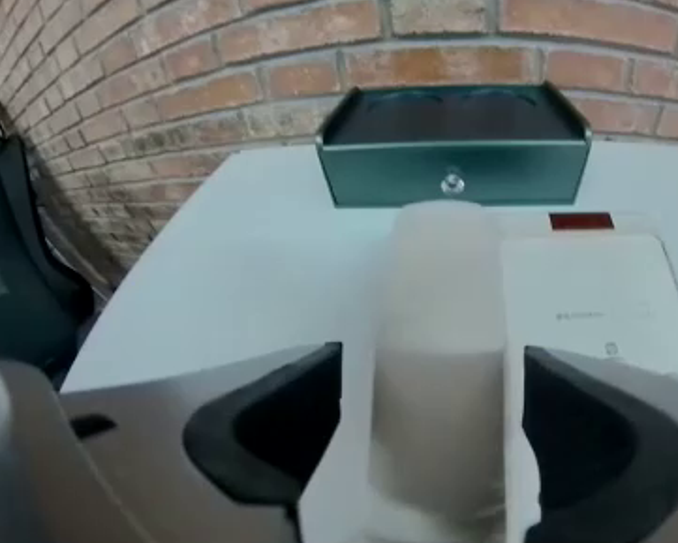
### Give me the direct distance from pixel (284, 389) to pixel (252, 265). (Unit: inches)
roughly 8 in

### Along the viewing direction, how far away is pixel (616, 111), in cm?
roughly 21 cm

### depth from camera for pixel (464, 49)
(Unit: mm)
roughly 237 mm

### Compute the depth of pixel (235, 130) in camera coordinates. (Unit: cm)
roughly 44 cm

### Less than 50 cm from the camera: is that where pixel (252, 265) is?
yes

